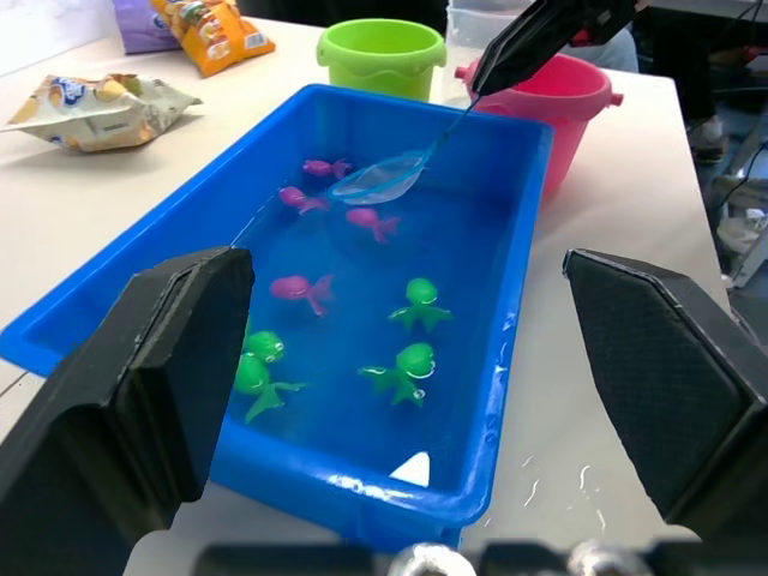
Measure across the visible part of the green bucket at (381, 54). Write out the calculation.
Physical size ≈ 10.2 cm
Edge pixels: (318, 43), (439, 65)
Size in pixels = √((439 - 318)² + (65 - 43)²) = 123 px
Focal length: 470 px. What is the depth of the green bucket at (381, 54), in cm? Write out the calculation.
Distance from the camera = focal length · physical size / size in pixels = 470 · 10.2 / 123 = 39.0 cm
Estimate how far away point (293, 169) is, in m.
0.370
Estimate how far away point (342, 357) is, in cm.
24.9
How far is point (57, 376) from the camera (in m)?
0.057
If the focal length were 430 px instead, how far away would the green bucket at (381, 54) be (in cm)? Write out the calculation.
Distance from the camera = focal length · physical size / size in pixels = 430 · 10.2 / 123 = 35.7 cm
